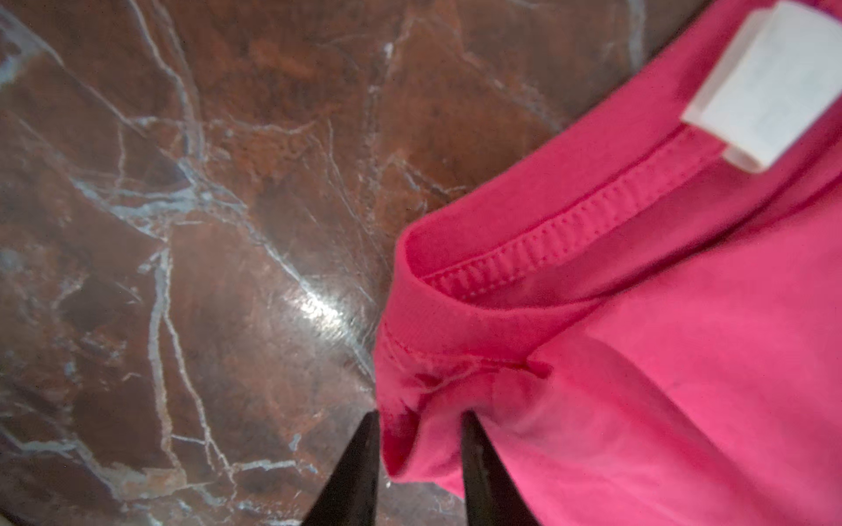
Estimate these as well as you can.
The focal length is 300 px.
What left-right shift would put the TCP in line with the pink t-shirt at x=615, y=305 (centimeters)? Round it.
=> 5 cm right
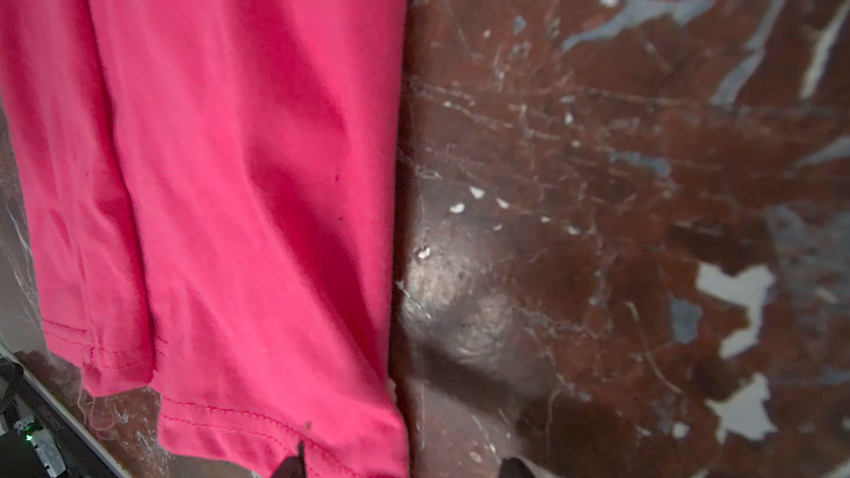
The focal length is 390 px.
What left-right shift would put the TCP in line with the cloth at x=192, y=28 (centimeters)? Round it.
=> 5 cm left
